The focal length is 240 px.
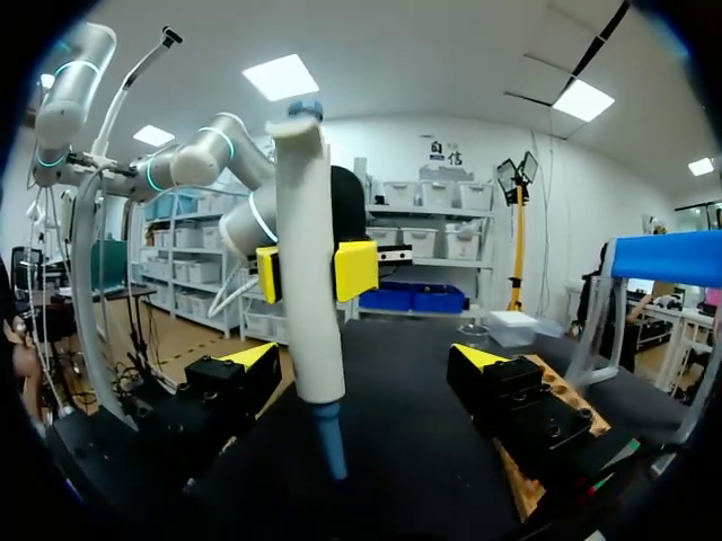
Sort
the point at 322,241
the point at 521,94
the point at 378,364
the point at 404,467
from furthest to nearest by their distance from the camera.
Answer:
the point at 521,94 → the point at 378,364 → the point at 404,467 → the point at 322,241

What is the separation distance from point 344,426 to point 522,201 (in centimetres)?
204.9

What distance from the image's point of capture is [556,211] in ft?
6.844

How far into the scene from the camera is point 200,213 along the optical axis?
2.269 metres

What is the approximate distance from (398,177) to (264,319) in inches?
77.99

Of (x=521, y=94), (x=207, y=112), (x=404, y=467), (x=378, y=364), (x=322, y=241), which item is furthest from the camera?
(x=207, y=112)

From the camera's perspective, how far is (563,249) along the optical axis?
208.4 centimetres

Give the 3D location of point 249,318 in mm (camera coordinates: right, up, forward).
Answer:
(-1156, -536, 2131)

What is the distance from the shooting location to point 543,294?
2.142 meters

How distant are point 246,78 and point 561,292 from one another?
13.486ft

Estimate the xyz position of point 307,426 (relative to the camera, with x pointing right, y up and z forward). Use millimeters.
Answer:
(-73, -202, 240)

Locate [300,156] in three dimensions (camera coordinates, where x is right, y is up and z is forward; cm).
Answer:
(-2.5, 4.1, 8.1)

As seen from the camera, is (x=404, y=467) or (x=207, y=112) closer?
(x=404, y=467)

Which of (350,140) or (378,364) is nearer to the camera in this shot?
(378,364)

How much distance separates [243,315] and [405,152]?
7.996ft

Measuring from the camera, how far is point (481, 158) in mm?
2224

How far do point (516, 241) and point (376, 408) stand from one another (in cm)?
250.3

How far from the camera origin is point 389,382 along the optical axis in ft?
1.219

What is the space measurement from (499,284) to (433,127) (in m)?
1.869

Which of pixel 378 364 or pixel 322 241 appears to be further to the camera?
pixel 378 364

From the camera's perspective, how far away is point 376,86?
187.0 centimetres

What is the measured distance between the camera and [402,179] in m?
2.389

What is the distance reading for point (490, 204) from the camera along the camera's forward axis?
176.6cm
